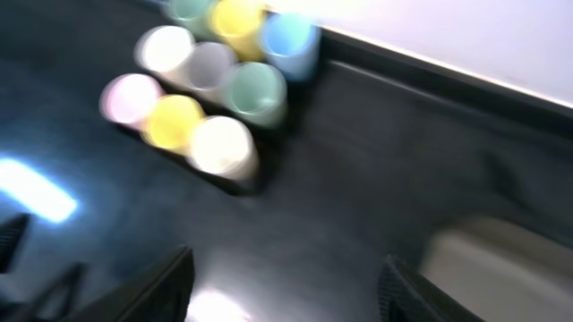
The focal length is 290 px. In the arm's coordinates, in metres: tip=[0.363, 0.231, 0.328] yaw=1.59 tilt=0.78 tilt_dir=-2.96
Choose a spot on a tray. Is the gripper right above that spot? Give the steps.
Tray: at (242, 186)
Going straight down, the gripper lands at: (322, 252)
Offset right in the image ~ -0.113 m
Offset up in the image ~ 0.087 m
Image right, in the arm's axes = (cos(yaw), sin(yaw)) = (cos(1.59), sin(1.59)) = (-0.019, 1.000)
Image up, in the arm's axes = (-sin(yaw), cos(yaw)) = (-1.000, -0.019)
Move = offset right * image right + offset up * image up = -0.113 * (-0.019, 1.000) + 0.087 * (-1.000, -0.019) = (-0.085, -0.115) m
Target = tip + move = (0.363, 0.231) + (-0.085, -0.115) = (0.278, 0.116) m
Distance to move = sqrt((-0.085)**2 + (-0.115)**2) = 0.143 m
Lined up (within 0.02 m)? 0.143 >= 0.02, so no
